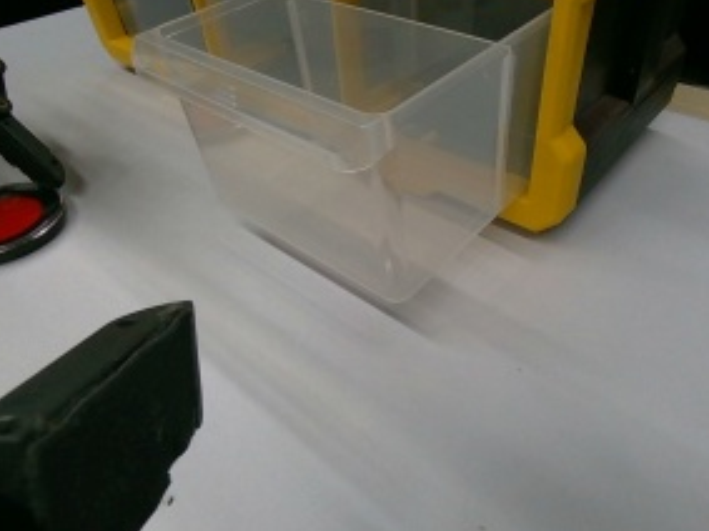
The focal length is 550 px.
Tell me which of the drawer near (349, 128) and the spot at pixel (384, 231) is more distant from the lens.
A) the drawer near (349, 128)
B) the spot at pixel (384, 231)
B
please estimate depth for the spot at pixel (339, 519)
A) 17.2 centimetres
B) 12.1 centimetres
A
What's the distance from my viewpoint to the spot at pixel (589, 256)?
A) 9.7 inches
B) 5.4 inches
A
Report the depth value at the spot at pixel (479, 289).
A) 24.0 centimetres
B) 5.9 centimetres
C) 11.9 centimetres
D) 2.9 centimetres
A
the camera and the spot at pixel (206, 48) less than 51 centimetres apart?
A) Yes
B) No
A
